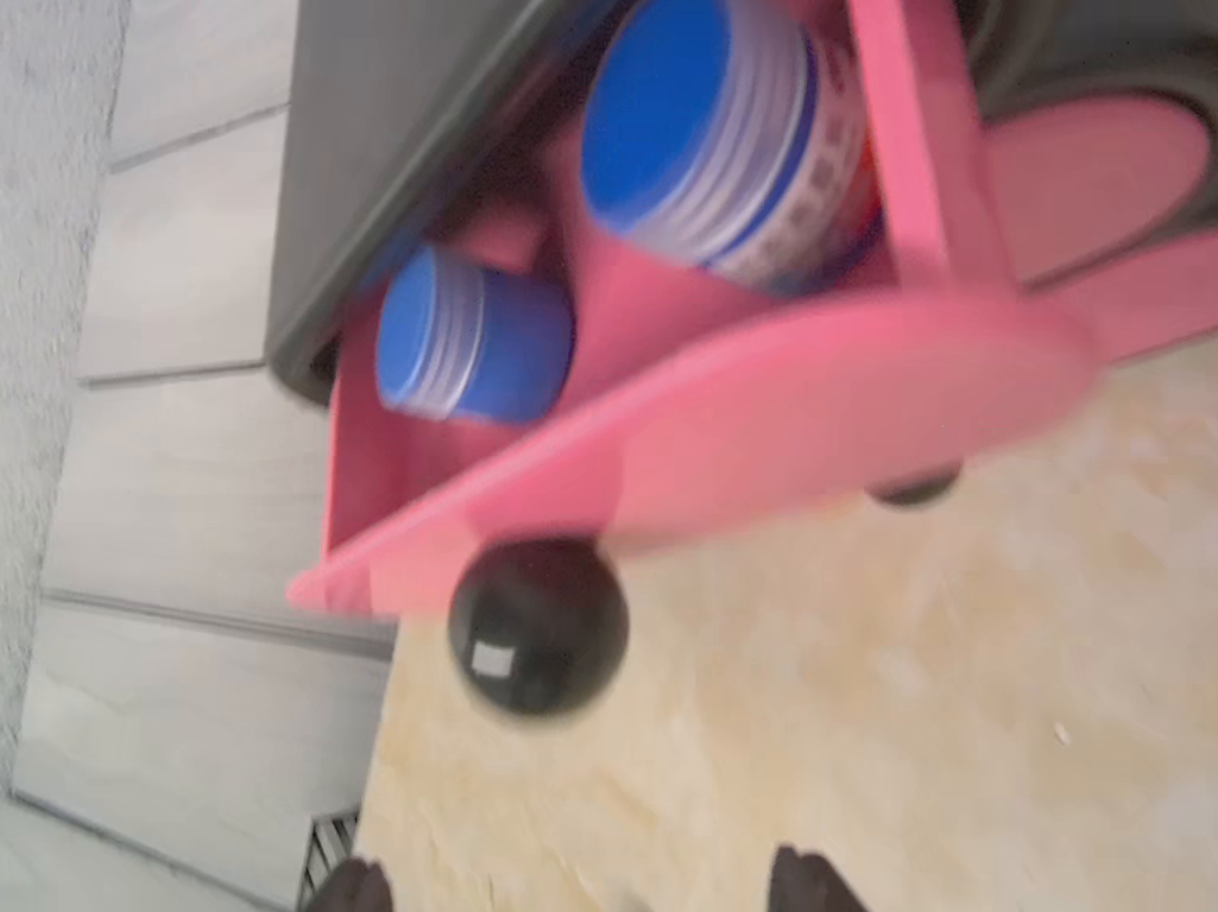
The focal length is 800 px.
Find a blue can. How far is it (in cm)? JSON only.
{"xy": [474, 328], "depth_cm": 14.7}
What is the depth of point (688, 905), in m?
0.299
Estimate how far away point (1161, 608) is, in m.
0.189
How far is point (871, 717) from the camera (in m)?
0.248
